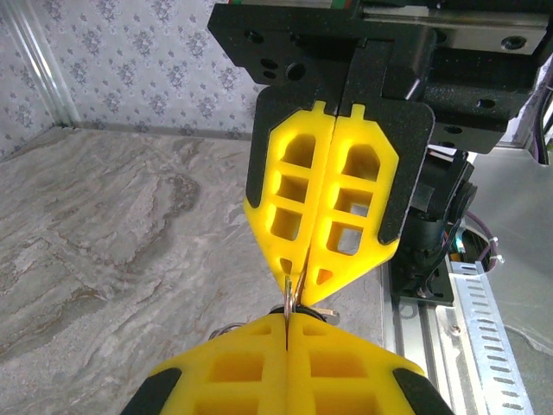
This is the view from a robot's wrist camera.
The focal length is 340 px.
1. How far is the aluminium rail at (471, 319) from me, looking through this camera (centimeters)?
The depth is 37.5 centimeters.
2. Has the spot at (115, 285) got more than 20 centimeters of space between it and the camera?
Yep
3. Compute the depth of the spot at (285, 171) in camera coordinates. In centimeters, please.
Roughly 10.6 centimeters from the viewpoint.
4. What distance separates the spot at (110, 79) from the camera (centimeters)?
75.0 centimeters from the camera.
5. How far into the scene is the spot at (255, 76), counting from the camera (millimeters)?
Estimated at 133 millimeters.
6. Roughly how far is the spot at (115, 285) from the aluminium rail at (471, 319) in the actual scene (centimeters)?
Just about 42.1 centimeters.
